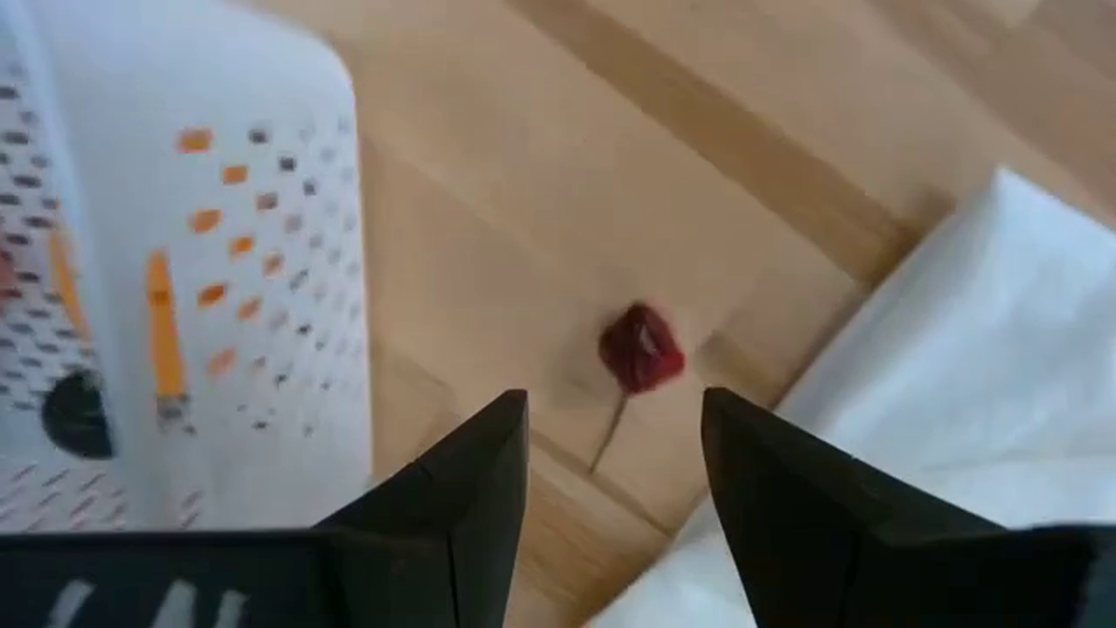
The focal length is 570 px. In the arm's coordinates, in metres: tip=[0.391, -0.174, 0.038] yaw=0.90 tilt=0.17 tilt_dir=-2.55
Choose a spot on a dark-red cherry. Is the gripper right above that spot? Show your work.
Dark-red cherry: at (644, 349)
Spot straight below the gripper: (631, 362)
Error right in the image: about 0.003 m
Error up in the image: about 0.003 m
Image right, in the arm's axes = (cos(yaw), sin(yaw)) = (cos(0.90), sin(0.90)) = (0.622, 0.783)
Image up, in the arm's axes = (-sin(yaw), cos(yaw)) = (-0.783, 0.622)
Move = error right * image right + error up * image up = 0.003 * (0.622, 0.783) + 0.003 * (-0.783, 0.622) = (0.000, 0.004) m
Target = tip + move = (0.391, -0.174) + (0.000, 0.004) = (0.391, -0.170) m
Distance to move = sqrt(0.000^2 + 0.004^2) = 0.004 m
Lined up (within 0.02 m)? 0.004 < 0.02, so yes
